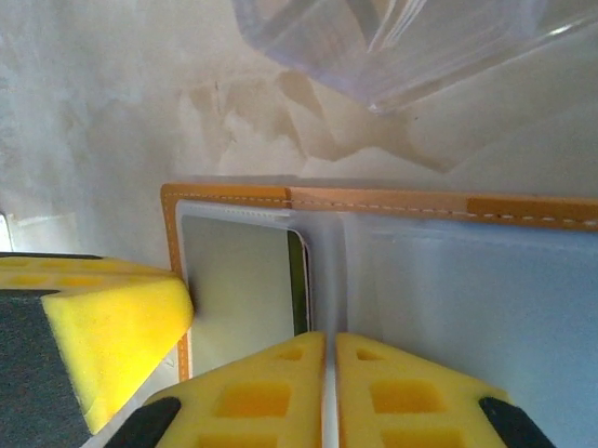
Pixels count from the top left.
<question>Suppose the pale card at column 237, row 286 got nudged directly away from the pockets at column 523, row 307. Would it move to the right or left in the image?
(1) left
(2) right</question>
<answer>(1)</answer>
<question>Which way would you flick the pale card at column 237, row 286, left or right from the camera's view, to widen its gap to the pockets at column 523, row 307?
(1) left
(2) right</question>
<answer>(1)</answer>
